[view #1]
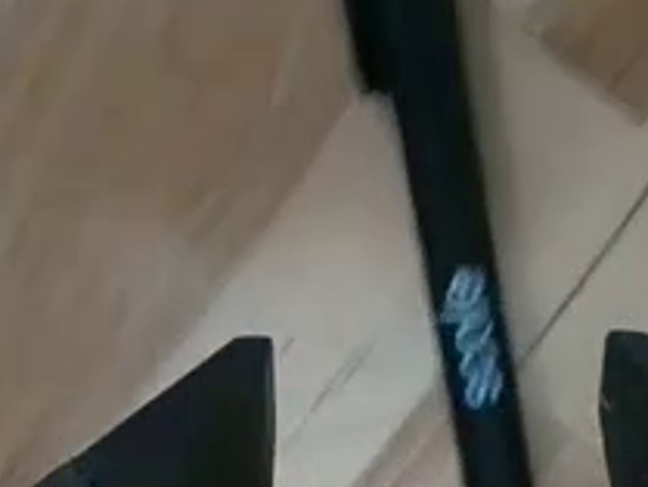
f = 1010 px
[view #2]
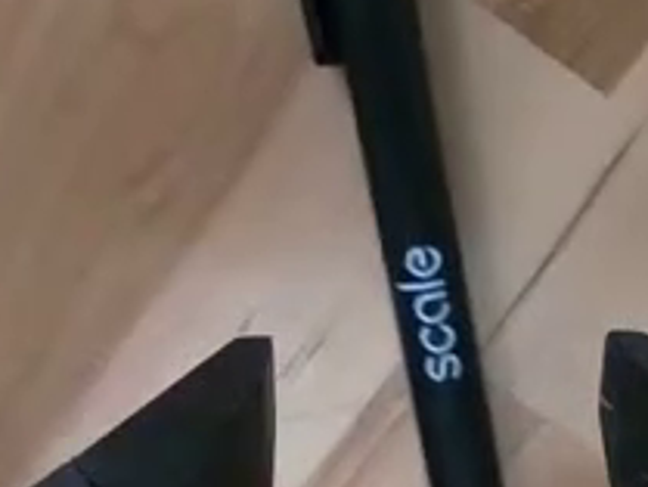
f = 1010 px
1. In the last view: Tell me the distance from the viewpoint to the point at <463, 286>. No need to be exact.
5 inches
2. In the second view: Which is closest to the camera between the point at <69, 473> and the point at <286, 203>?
the point at <69, 473>
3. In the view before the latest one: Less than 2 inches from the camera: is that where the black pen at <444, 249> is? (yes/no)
no
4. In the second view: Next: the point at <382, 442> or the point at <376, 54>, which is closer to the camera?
the point at <376, 54>
